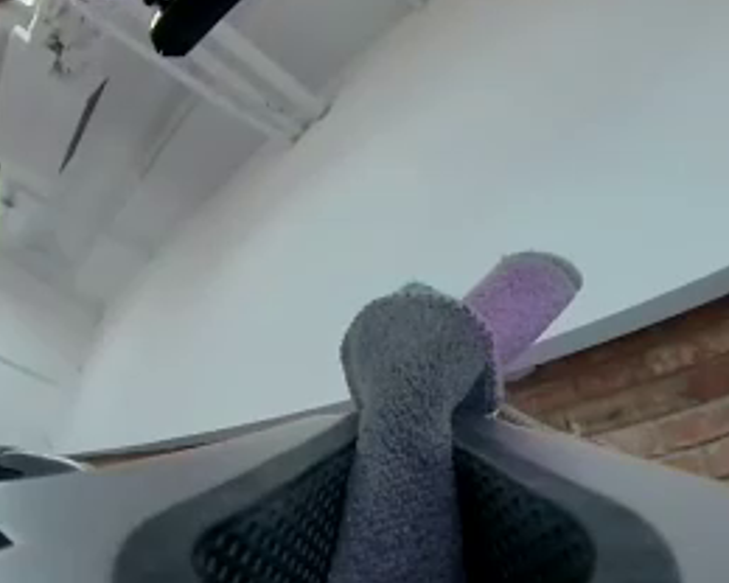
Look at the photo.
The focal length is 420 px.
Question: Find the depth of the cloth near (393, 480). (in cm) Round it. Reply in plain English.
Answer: The cloth near (393, 480) sits 9 centimetres from the camera.

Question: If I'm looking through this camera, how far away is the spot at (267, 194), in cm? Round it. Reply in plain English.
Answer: From where the picture was taken, the spot at (267, 194) is about 196 centimetres away.

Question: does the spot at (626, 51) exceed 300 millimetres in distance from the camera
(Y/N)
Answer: Y.

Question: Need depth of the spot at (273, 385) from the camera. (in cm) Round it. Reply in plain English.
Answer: In this image, the depth of the spot at (273, 385) is roughly 122 centimetres.

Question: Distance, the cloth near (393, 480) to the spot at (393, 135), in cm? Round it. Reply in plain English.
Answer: The cloth near (393, 480) and the spot at (393, 135) are 132 centimetres apart.

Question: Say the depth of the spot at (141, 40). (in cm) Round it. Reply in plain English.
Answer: The range from the camera to the spot at (141, 40) is 161 centimetres.

